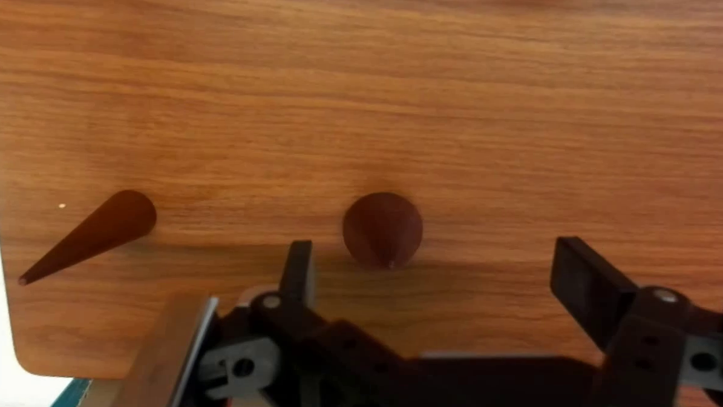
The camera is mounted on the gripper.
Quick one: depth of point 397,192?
0.212 meters

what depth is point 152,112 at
0.202 meters

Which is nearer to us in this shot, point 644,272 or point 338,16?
point 338,16

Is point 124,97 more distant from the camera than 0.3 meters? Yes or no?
no

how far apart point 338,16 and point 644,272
0.192 meters

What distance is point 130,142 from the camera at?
0.205 meters

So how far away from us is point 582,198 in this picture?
0.213 meters

